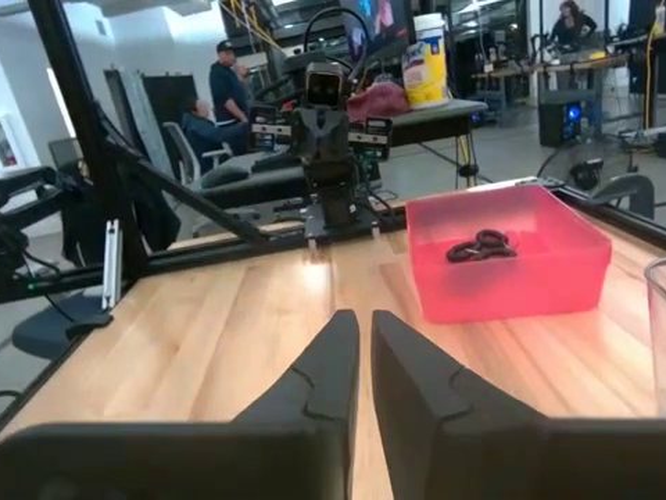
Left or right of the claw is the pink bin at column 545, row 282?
Looks like right.
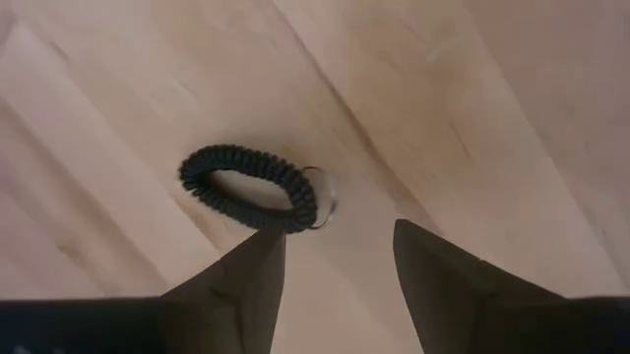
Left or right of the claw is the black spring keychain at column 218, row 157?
Looks like left.
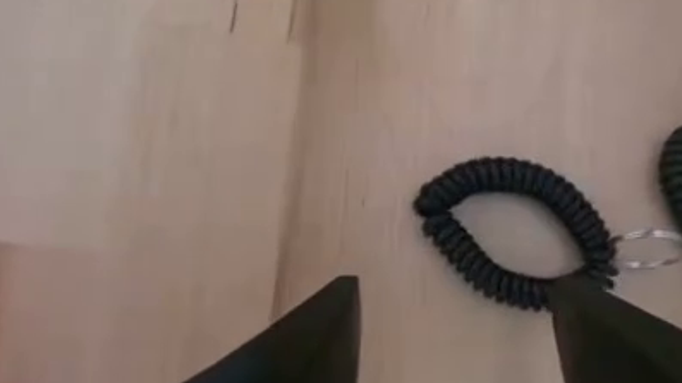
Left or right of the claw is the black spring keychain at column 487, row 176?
Looks like right.
